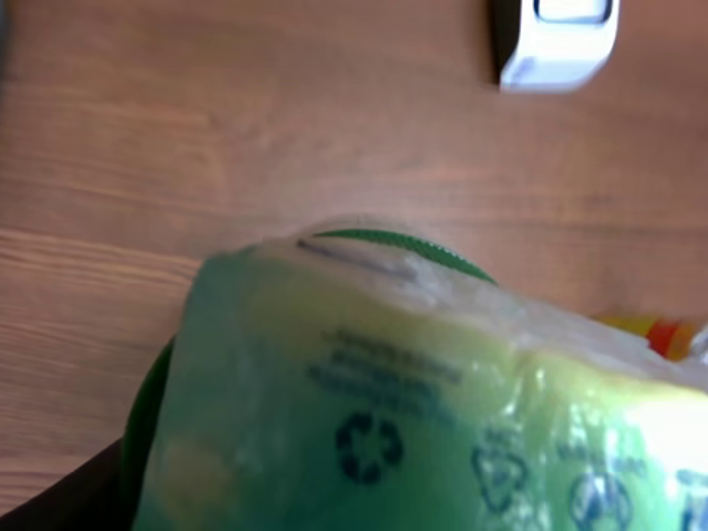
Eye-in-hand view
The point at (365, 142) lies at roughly 422 mm from the camera.
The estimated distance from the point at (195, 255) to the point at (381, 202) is 162 mm.
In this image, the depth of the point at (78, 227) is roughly 377 mm.
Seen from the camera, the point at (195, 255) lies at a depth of 389 mm.
